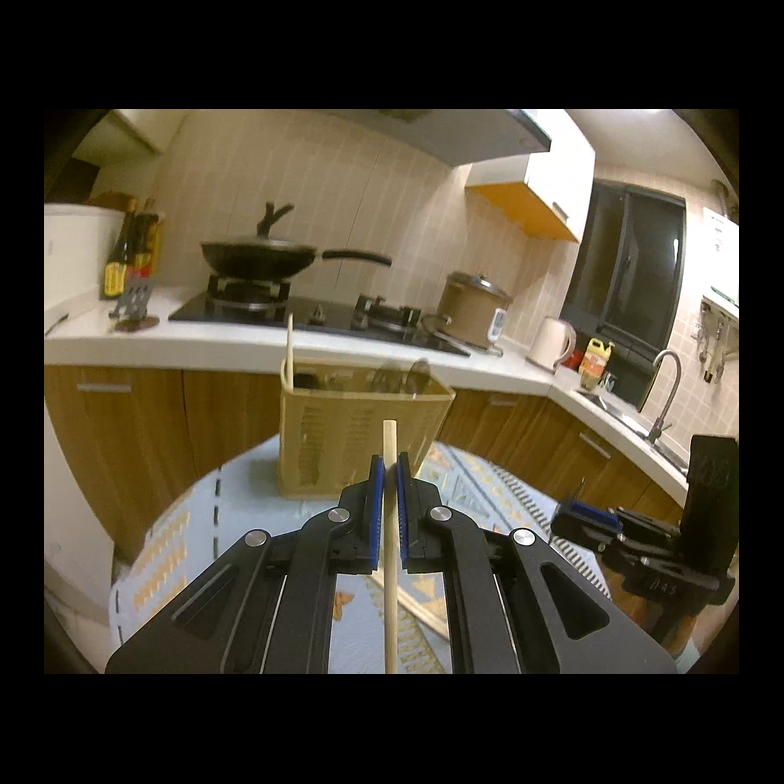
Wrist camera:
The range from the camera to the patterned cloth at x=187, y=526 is 19.1 centimeters.
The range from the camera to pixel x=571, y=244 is 107.0 centimeters.
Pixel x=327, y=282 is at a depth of 90.8 centimeters.
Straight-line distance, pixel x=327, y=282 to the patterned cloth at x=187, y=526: 91.0 centimeters.
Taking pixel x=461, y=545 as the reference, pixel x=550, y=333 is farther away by 93.5 centimeters.
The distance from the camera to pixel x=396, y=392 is 33.2 centimeters.
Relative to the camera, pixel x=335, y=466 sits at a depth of 27.6 centimeters.
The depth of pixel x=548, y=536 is 31.2 centimeters.
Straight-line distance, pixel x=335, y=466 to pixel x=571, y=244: 163.3 centimeters.
